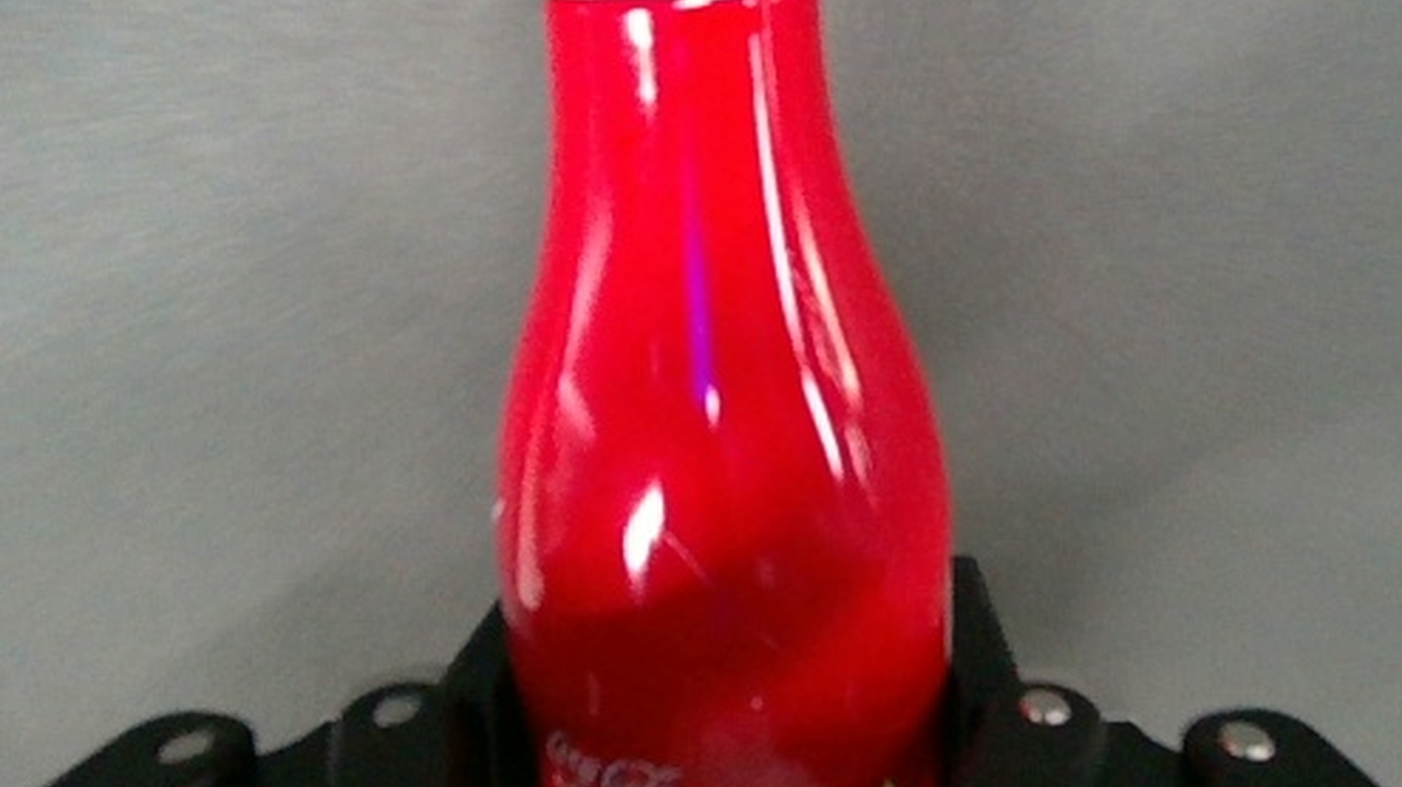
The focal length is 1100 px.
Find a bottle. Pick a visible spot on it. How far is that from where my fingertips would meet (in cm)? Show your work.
Where the fingertips would meet: pixel (737, 608), depth ≈ 15.5 cm
Bottle: pixel (726, 502), depth ≈ 10.4 cm
Ahead = object depth − fingertip depth = 10.4 − 15.5 = -5.1 cm
Right of the fingertips ≈ 0.2 cm
Down from the fingertips ≈ -2.8 cm
Total distance = √(ahead² + right² + down²) = √((-5.1)² + 0.2² + (-2.8)²) = 5.8 cm
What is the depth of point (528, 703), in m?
0.118
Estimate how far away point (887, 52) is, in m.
0.158
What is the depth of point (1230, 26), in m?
0.161
